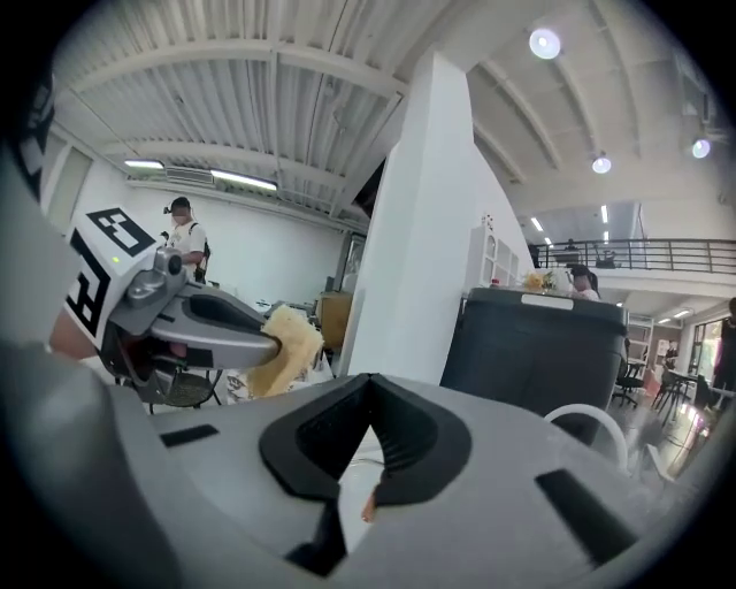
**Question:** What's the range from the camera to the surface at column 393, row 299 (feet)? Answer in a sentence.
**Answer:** The z-distance from the camera to the surface at column 393, row 299 is 1.5 feet.

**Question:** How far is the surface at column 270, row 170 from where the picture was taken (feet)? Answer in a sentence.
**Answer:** The camera is separated from the surface at column 270, row 170 by 7.8 feet.

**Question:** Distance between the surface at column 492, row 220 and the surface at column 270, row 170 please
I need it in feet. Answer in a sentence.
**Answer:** The segment joining the surface at column 492, row 220 and the surface at column 270, row 170 has a length of 11.6 feet.

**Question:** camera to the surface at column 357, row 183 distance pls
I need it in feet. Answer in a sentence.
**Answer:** The range from the camera to the surface at column 357, row 183 is 7.8 feet.

